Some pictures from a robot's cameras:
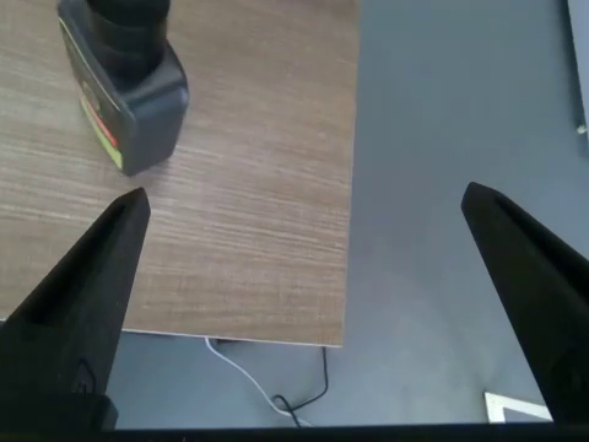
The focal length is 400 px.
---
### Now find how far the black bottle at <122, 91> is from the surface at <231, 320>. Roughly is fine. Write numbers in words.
One hundred sixty-nine millimetres

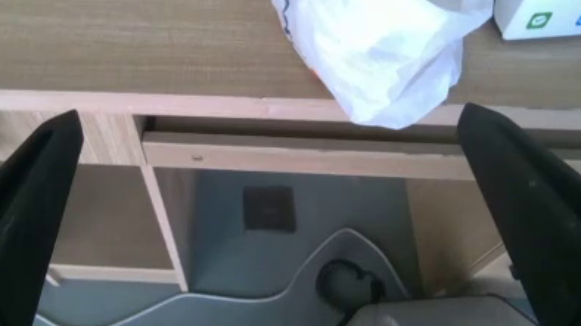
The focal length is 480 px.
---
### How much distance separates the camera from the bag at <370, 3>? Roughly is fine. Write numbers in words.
Three hundred eleven millimetres

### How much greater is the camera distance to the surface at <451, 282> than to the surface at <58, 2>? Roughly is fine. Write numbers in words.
Five hundred twenty-seven millimetres

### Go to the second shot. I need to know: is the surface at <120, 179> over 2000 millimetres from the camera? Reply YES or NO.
NO

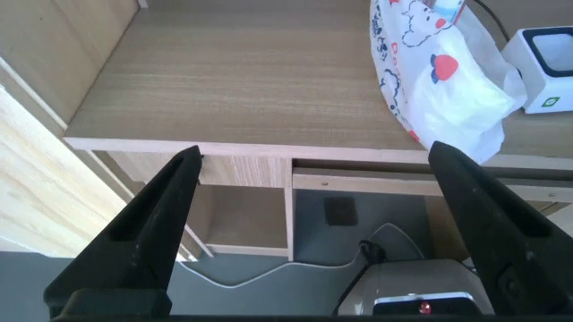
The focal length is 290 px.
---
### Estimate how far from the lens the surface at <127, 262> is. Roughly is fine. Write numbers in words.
Seventy-six millimetres

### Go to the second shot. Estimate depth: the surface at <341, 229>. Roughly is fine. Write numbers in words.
One thousand one hundred forty-nine millimetres

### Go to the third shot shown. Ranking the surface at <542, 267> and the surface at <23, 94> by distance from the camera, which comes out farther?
The surface at <23, 94>

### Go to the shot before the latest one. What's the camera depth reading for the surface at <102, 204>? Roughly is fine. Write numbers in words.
Nine hundred ninety-six millimetres

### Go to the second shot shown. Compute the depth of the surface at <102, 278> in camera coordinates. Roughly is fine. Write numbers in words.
One thousand seventeen millimetres

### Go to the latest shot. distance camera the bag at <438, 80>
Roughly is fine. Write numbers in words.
Three hundred sixteen millimetres

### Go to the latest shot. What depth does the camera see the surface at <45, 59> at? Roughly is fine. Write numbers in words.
Three hundred eighty-three millimetres

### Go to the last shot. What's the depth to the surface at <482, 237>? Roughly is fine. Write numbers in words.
Ninety-six millimetres

